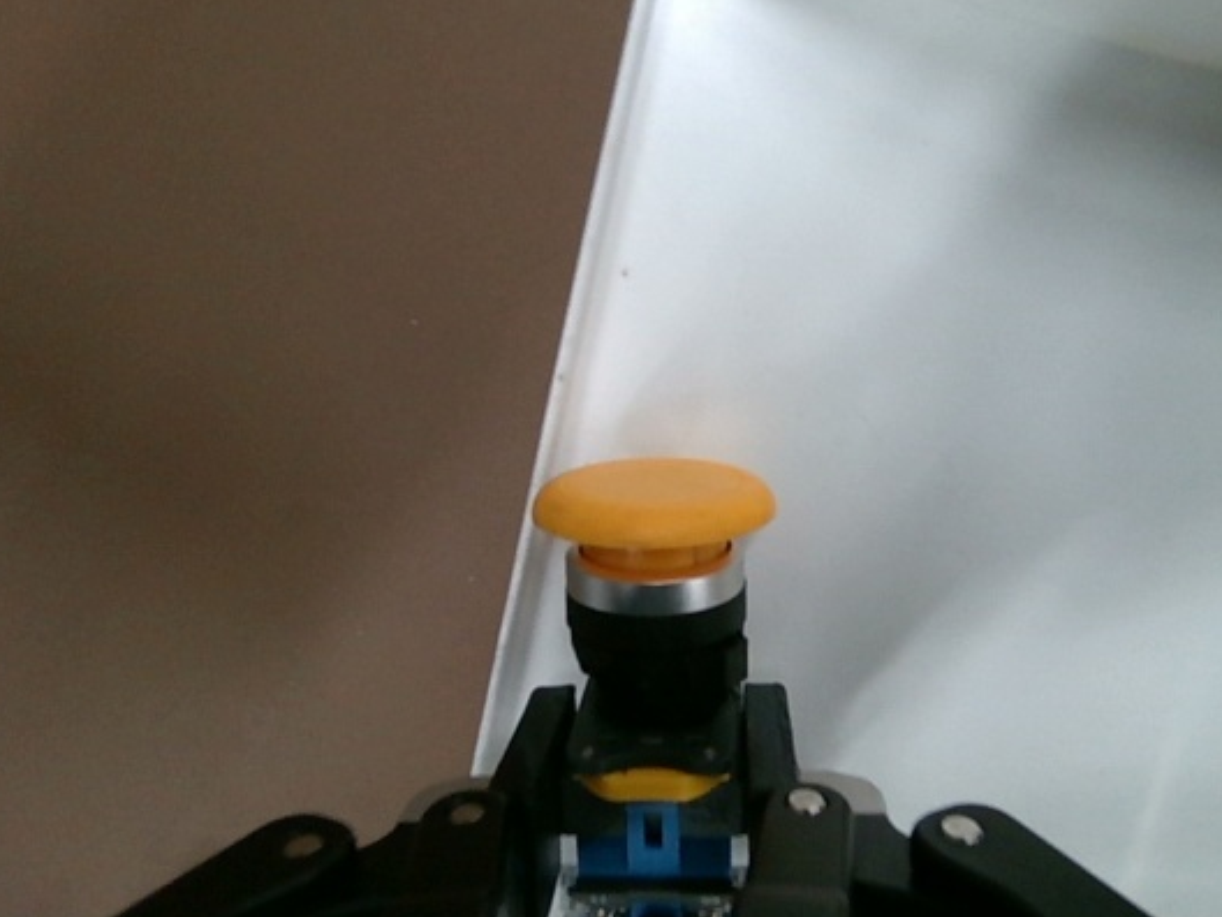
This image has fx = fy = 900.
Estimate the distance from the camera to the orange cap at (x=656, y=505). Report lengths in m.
0.134 m

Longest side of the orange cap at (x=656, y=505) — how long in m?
0.036 m

